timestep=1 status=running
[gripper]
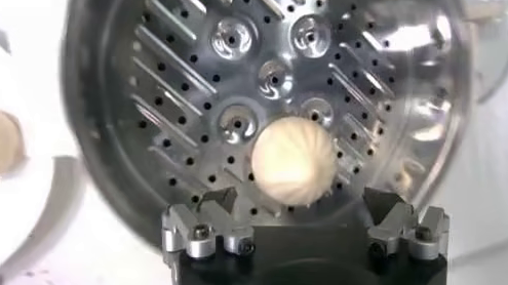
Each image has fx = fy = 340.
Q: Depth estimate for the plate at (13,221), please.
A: Roughly 35.7 cm.
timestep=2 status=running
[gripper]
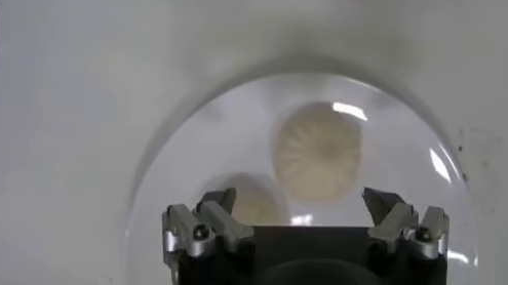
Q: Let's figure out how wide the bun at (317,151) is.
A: Close to 7.8 cm.
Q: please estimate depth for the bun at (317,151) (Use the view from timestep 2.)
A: I'd say 29.9 cm.
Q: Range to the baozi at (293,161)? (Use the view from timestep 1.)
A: Looks like 26.9 cm.
